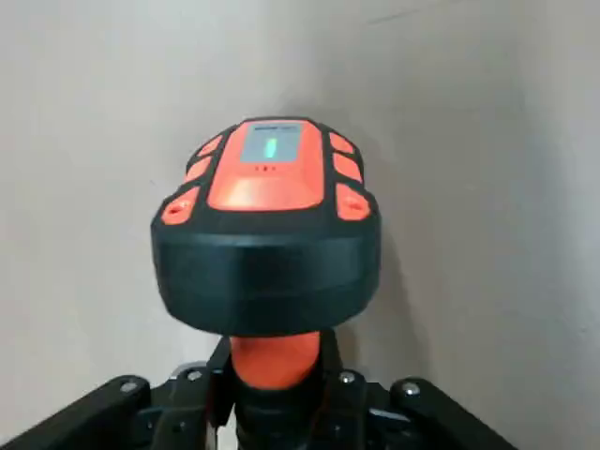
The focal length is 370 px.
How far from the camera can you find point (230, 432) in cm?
24.7

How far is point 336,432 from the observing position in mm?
78

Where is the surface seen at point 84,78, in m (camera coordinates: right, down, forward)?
(-0.137, -0.096, 0.228)

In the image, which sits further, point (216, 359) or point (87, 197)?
point (87, 197)

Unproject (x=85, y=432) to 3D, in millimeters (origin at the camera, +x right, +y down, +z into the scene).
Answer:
(-52, 48, 86)

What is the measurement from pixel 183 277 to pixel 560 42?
0.247 m

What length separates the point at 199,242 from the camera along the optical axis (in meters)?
0.085

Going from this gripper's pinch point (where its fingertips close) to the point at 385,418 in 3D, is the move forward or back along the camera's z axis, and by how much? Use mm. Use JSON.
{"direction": "back", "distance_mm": 58}

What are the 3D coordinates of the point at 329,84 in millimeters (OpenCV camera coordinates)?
(17, -88, 220)

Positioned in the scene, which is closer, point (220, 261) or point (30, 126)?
point (220, 261)

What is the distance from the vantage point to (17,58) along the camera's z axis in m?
0.230

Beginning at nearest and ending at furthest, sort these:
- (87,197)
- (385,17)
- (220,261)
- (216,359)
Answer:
1. (220,261)
2. (216,359)
3. (385,17)
4. (87,197)

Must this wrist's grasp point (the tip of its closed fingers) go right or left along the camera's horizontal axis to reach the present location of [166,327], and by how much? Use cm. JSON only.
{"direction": "left", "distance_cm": 8.1}

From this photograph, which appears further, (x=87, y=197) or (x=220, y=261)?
(x=87, y=197)

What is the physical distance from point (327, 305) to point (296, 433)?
0.061m

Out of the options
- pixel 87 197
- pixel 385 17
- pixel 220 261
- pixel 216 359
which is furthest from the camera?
pixel 87 197

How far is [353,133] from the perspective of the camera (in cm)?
22.1

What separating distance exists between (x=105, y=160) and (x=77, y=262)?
0.229 ft

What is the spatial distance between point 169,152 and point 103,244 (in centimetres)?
7.5

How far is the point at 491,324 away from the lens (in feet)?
0.740

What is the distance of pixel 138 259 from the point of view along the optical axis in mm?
236

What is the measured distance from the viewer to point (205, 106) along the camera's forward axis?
0.738ft

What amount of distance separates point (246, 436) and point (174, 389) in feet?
0.123

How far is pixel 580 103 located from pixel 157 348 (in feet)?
0.992

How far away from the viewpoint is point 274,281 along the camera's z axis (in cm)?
8.7

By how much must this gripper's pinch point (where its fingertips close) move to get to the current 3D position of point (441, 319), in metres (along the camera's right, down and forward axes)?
(0.095, 0.005, 0.071)

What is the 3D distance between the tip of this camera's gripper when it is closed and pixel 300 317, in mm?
73
